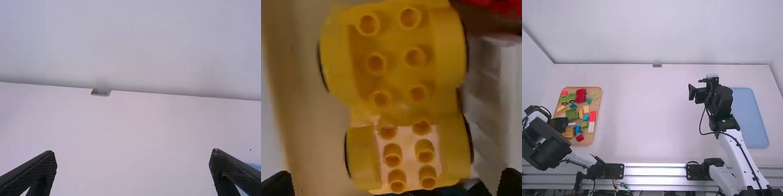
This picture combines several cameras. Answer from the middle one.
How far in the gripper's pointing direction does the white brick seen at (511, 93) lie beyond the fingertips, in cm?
1.5cm
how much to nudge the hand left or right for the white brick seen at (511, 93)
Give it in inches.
1.8in to the right
